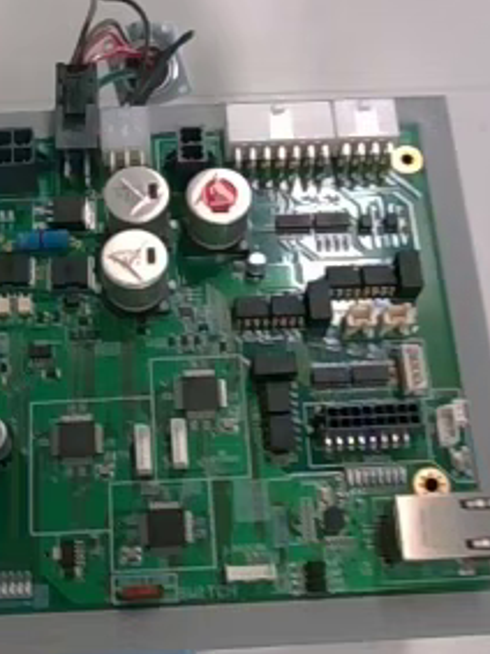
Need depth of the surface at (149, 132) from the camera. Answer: 27.6 centimeters
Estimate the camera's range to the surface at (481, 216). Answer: 44.8 centimeters
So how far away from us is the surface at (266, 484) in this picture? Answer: 23.7 centimeters
